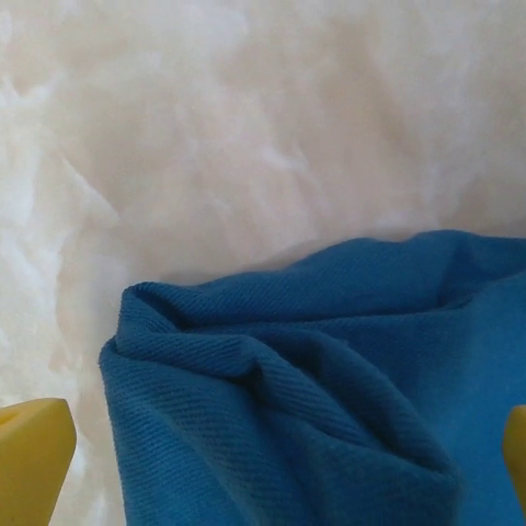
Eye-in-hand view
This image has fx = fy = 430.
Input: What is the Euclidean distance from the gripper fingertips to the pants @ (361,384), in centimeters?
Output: 2.9cm
